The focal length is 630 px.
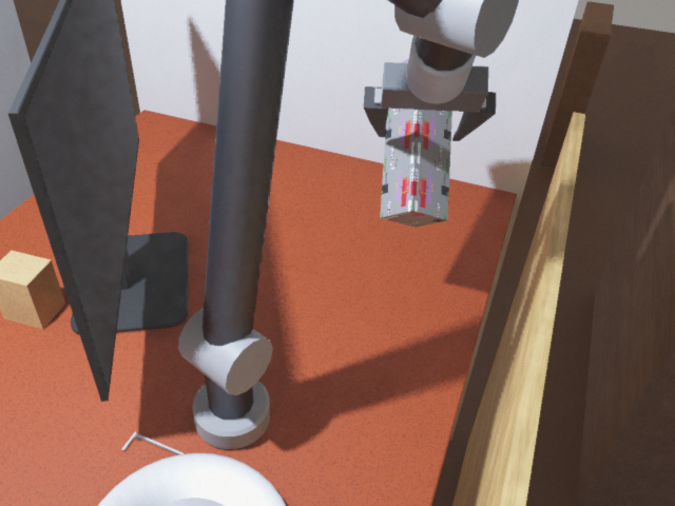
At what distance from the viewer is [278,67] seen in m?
0.532

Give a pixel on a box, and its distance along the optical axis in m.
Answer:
[26,289], 0.845 m

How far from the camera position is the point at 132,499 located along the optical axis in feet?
2.290

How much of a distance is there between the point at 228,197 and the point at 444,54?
0.239m

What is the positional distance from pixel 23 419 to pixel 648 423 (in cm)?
122.6

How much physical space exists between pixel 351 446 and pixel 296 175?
610 mm

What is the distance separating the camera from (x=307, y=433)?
2.591 feet

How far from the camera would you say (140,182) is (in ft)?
3.917

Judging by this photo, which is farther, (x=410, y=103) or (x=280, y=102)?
(x=410, y=103)

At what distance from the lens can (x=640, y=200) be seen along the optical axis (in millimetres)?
1897

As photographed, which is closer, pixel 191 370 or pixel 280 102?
pixel 280 102

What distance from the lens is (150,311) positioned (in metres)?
0.923

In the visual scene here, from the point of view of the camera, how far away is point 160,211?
3.700 feet

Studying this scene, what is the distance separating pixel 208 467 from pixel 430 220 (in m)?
0.423

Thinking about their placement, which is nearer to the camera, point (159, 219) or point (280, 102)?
point (280, 102)

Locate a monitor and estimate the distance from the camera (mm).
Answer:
(94, 185), 724 mm

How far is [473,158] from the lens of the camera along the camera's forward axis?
1.207 meters

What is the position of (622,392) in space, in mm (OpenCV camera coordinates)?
(656, 322, 1483)

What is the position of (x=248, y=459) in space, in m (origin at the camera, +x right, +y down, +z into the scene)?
(-0.108, 0.250, 0.758)
